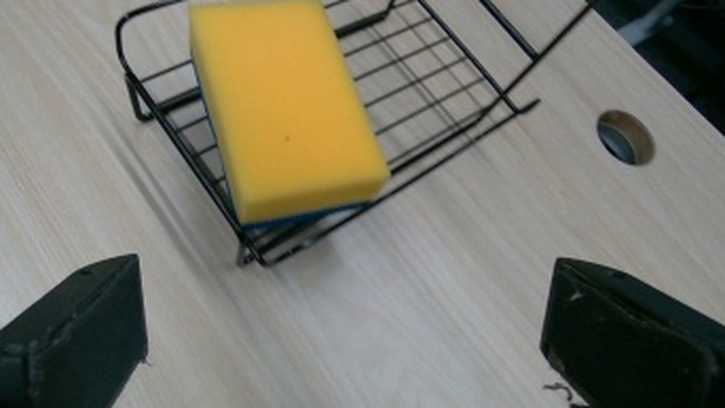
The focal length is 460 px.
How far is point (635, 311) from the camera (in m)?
0.072
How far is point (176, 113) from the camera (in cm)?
27.4
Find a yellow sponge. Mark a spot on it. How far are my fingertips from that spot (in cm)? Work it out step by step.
Where the fingertips would meet: at (339, 273), depth ≈ 11.2 cm
Yellow sponge: at (305, 168), depth ≈ 19.5 cm
Forward = object depth − fingertip depth = 19.5 − 11.2 = 8.3 cm
Right of the fingertips ≈ -0.8 cm
Down from the fingertips ≈ -4.0 cm
Straight-line distance = √(forward² + right² + down²) = √(8.3² + (-0.8)² + (-4.0)²) = 9.2 cm
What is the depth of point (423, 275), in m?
0.265
